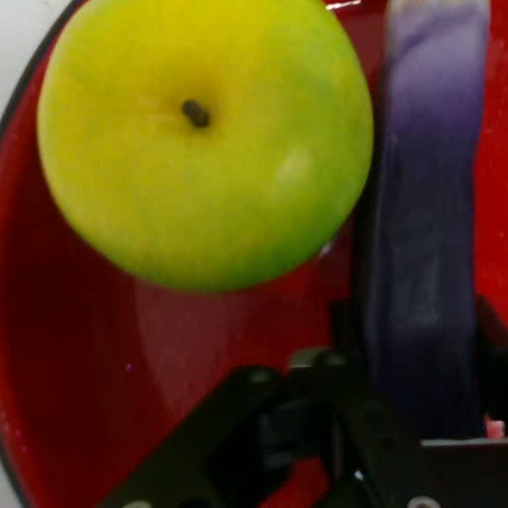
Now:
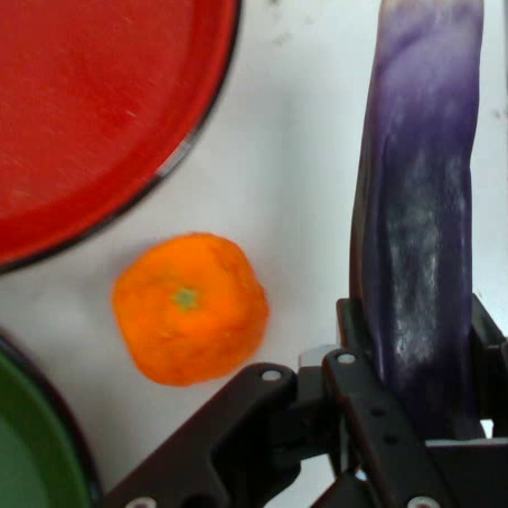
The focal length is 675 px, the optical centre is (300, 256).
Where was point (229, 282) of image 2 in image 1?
out of view
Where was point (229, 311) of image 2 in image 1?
out of view
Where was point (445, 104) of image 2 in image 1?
moved
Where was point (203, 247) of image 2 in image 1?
out of view
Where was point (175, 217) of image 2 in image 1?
out of view
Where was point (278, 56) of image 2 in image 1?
out of view
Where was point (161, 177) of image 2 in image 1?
out of view
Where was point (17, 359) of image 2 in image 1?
out of view
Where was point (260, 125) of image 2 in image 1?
out of view
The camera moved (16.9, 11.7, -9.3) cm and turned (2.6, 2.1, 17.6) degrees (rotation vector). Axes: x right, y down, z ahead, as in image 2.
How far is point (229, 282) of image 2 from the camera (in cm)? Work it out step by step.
Match in image 1: out of view, so can't triangulate
Depth ≈ 25.5 cm
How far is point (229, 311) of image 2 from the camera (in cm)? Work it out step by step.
Match in image 1: out of view, so can't triangulate
Depth ≈ 25.2 cm
